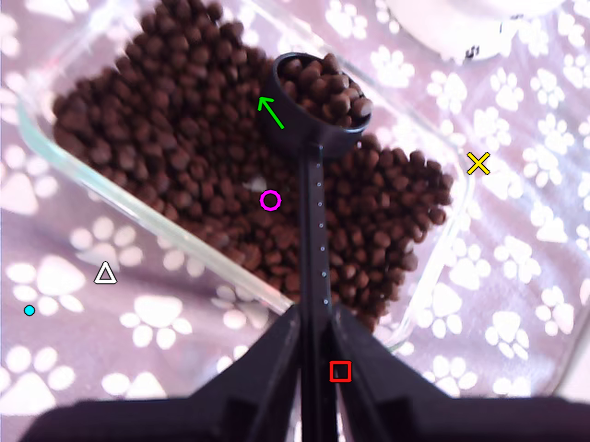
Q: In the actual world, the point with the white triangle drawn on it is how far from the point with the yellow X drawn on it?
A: 24.5 cm.
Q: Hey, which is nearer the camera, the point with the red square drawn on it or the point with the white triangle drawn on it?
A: The point with the red square drawn on it.
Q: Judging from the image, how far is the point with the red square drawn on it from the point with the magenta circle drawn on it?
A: 11.4 cm.
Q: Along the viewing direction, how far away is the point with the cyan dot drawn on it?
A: 19.4 cm.
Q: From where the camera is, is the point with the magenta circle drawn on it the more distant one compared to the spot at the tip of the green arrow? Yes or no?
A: Yes.
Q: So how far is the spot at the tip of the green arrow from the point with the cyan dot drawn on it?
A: 14.5 cm.
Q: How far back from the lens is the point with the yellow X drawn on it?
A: 29.3 cm.
